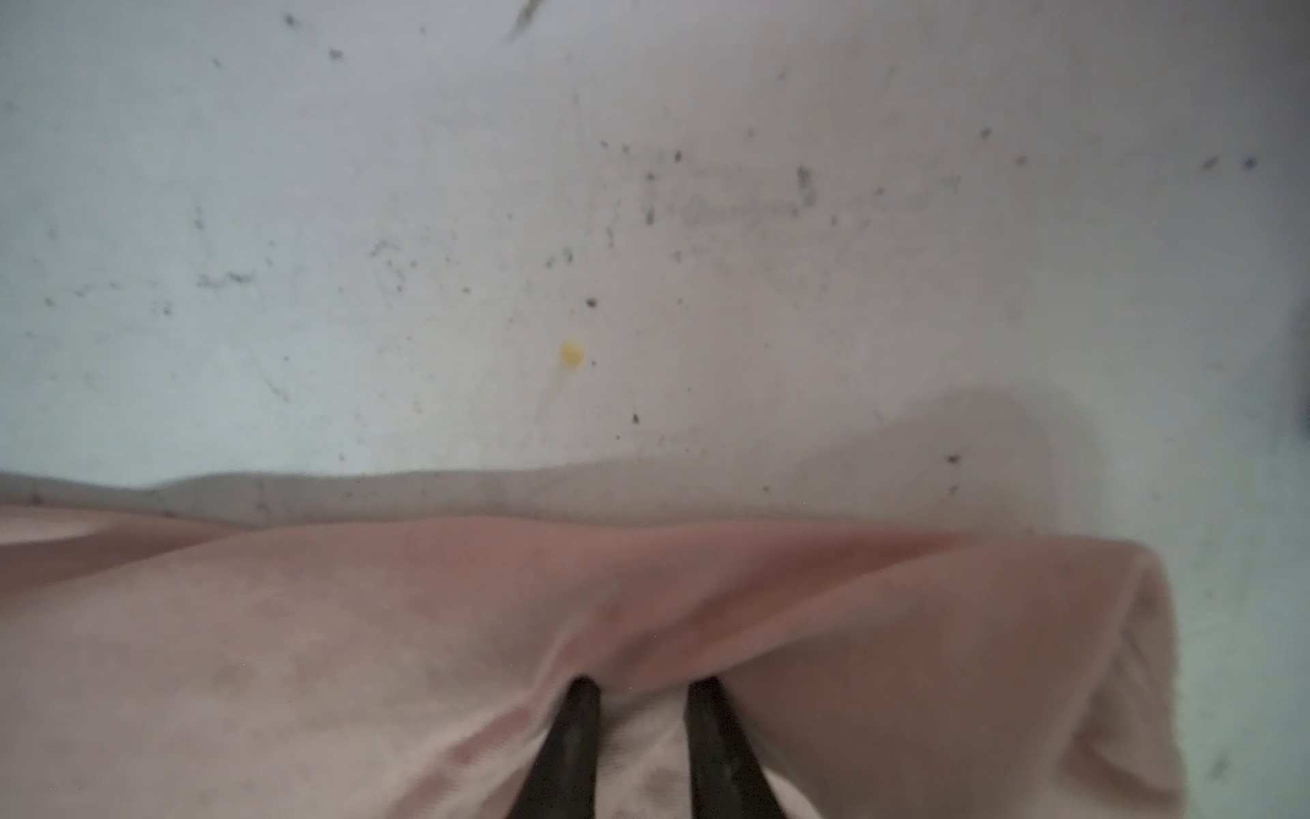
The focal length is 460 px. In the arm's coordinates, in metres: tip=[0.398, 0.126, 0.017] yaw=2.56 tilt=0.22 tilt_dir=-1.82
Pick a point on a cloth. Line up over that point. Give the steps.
Cloth: at (184, 675)
Where the gripper would land: (637, 696)
Offset right in the picture ≈ -0.090 m
Offset up in the picture ≈ 0.006 m
Picture right, in the arm's axes = (cos(yaw), sin(yaw)) = (cos(2.56), sin(2.56)) = (-0.836, 0.549)
Picture up, in the arm's axes = (-sin(yaw), cos(yaw)) = (-0.549, -0.836)
Move = offset right × picture right + offset up × picture up = -0.090 × (-0.836, 0.549) + 0.006 × (-0.549, -0.836) = (0.072, -0.054) m
Target = tip + move = (0.398, 0.126) + (0.072, -0.054) = (0.470, 0.072) m
Distance to move = √(0.072² + (-0.054)²) = 0.090 m
Already lined up (within 0.02 m)? 0.090 ≥ 0.02, so no
